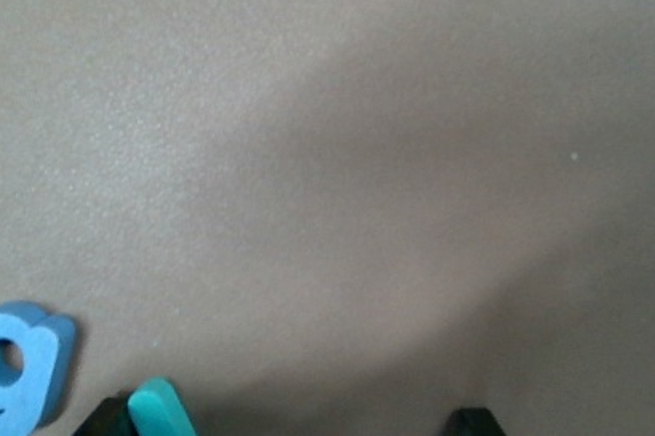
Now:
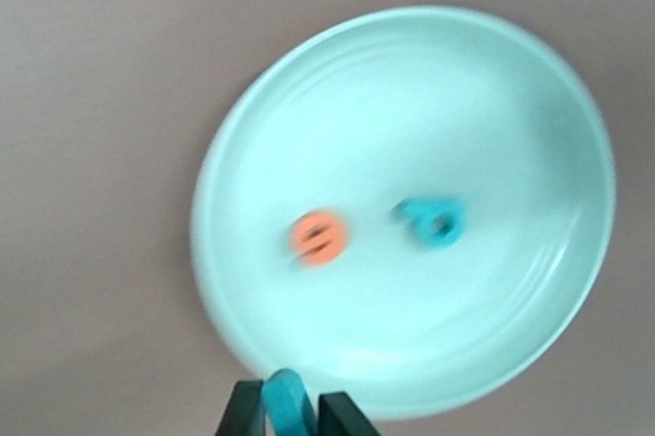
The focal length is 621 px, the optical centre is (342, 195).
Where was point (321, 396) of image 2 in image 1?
on the gripper
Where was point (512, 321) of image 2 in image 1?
out of view
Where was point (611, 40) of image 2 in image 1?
out of view
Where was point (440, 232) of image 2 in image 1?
out of view
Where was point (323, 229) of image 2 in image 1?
out of view
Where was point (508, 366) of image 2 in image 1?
out of view
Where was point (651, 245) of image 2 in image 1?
out of view
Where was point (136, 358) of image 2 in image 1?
out of view
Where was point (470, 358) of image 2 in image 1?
out of view
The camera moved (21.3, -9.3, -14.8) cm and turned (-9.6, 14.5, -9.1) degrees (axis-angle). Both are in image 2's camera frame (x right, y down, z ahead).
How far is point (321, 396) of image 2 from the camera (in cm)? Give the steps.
Same point in image 1: it moves with the camera, so can't triangulate
Estimated depth: about 14.8 cm
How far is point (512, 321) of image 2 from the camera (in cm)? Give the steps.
Same point in image 1: out of view, so can't triangulate
Estimated depth: about 32.7 cm
